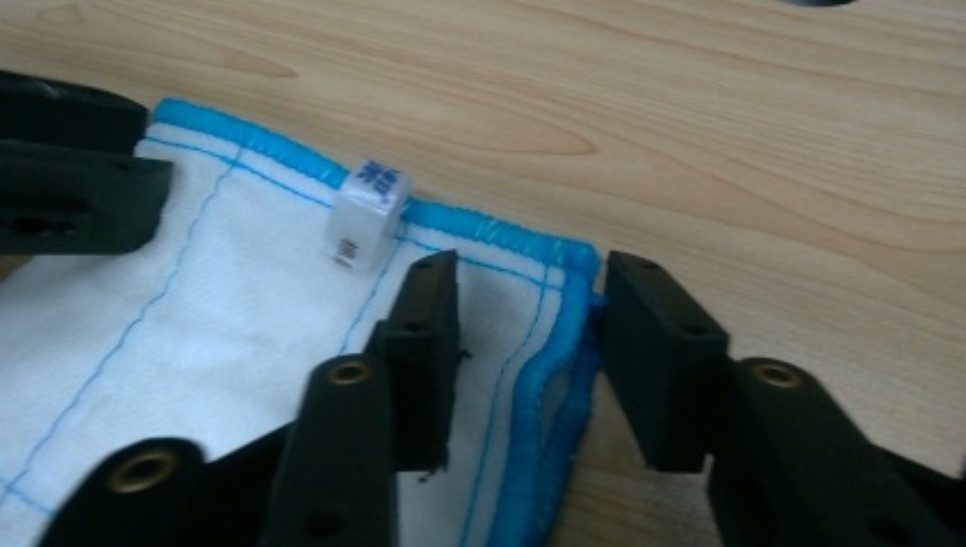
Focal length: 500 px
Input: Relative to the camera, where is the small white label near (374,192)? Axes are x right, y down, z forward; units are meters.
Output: (-0.020, -0.015, 0.094)
